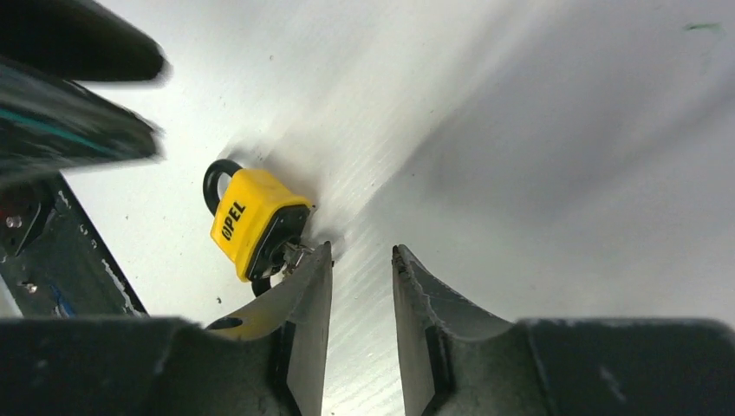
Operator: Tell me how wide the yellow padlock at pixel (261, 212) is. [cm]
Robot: 4.5
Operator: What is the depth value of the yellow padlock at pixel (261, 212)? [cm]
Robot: 17.2
